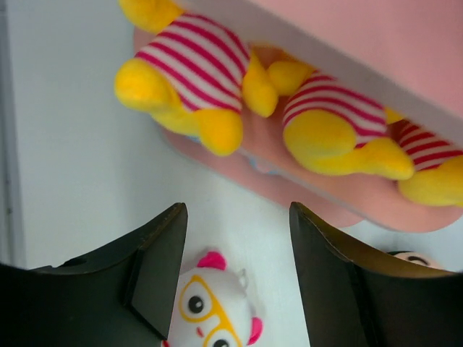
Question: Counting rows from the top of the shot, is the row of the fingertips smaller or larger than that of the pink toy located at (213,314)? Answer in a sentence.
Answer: The row number is smaller for the fingertips.

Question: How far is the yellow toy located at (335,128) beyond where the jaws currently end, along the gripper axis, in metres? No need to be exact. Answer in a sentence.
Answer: The approach-axis offset between the TCP and the yellow toy located at (335,128) is 0.08 metres.

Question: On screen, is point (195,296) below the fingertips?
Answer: Yes.

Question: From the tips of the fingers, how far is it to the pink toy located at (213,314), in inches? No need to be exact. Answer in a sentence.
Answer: Measured from the fingertips, the pink toy located at (213,314) is 10 inches away.

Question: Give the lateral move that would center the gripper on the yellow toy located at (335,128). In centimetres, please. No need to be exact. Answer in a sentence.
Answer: Measured sideways from the fingers, the position of the yellow toy located at (335,128) is 7 centimetres right.

